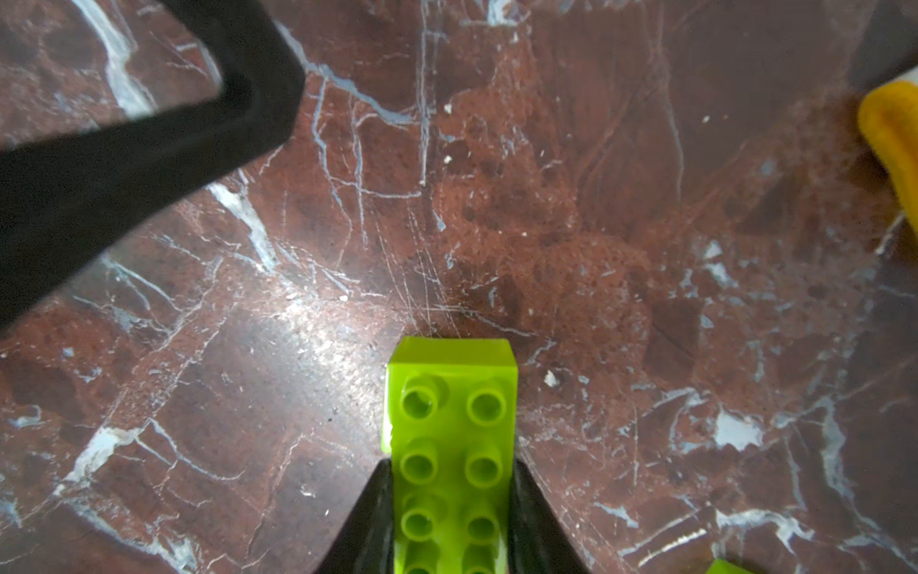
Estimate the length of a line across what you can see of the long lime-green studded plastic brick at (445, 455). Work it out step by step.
True size ~ 3.0 cm
Opposite edges: (391, 454), (512, 458)
Apparent size = sqrt((512 - 391)**2 + (458 - 454)**2) = 121 px
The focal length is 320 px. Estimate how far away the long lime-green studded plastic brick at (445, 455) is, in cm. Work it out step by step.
Depth = focal length * true size / apparent size = 320 * 3.0 / 121 = 7.9 cm
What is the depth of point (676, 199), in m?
0.12
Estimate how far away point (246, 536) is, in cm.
14.6
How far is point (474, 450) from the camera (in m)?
0.08
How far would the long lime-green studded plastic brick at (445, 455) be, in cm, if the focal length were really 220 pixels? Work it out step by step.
Depth = focal length * true size / apparent size = 220 * 3.0 / 121 = 5.5 cm
